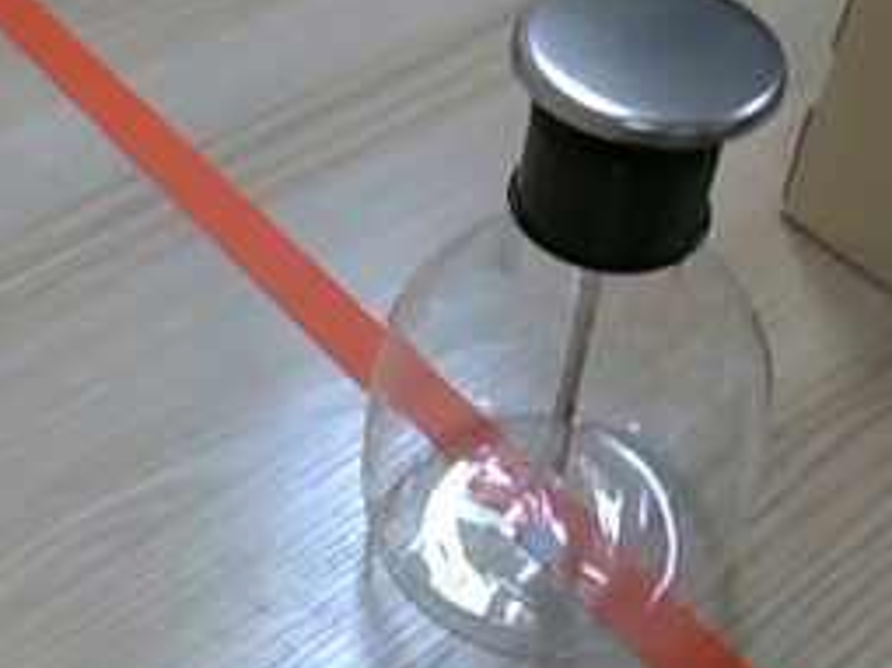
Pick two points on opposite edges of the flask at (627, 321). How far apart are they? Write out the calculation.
Actual size ≈ 7.9 cm
Opposite edges: (406, 290), (763, 341)
Size in pixels = √((763 - 406)² + (341 - 290)²) = 361 px
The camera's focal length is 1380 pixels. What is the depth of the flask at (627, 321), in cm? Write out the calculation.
Depth = focal length · actual size / size in pixels = 1380 · 7.9 / 361 = 30.2 cm
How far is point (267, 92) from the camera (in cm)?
47.7
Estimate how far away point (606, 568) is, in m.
0.318
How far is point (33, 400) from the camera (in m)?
0.391
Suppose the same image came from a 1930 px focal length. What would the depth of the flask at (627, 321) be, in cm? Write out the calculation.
Depth = focal length · actual size / size in pixels = 1930 · 7.9 / 361 = 42.2 cm
